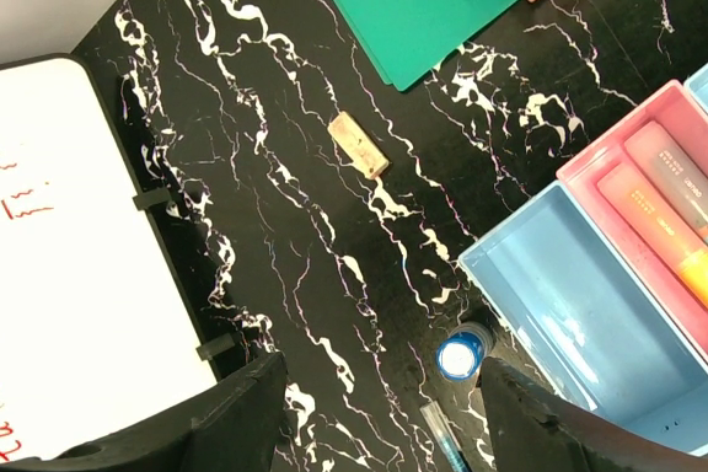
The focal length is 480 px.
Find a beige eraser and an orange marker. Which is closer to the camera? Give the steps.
Beige eraser: at (348, 134), depth ≈ 37.3 cm
Orange marker: at (627, 189), depth ≈ 30.7 cm
Depths: 30.7 < 37.3
Closer: orange marker
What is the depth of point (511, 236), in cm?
34.7
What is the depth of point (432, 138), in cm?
36.3
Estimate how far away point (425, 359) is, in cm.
38.3
